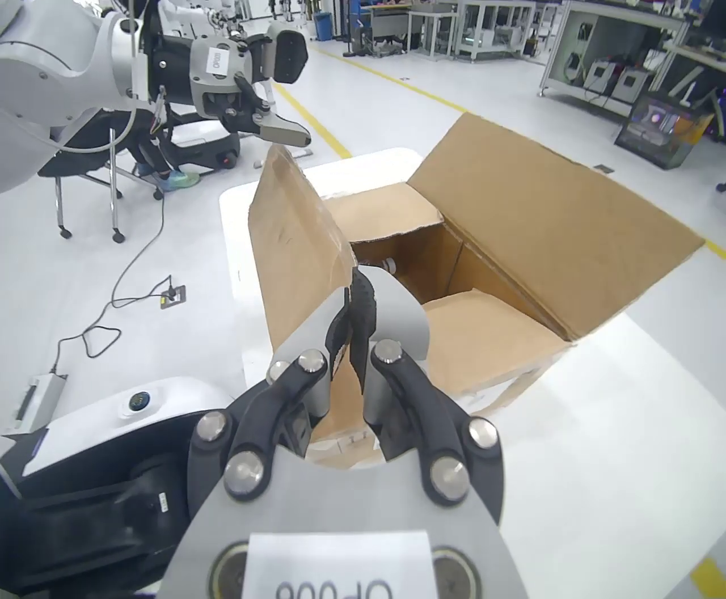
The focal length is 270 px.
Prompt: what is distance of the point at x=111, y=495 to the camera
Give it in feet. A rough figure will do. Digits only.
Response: 2

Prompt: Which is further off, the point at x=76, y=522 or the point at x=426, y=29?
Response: point at x=426, y=29

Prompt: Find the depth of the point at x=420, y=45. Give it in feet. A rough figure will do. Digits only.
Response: 15

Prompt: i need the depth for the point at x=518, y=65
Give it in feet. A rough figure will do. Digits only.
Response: 12

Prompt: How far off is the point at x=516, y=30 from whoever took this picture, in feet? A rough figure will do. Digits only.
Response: 13

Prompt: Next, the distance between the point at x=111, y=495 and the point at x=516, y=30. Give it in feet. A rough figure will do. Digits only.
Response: 21

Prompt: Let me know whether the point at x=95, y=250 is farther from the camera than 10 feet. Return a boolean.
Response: false

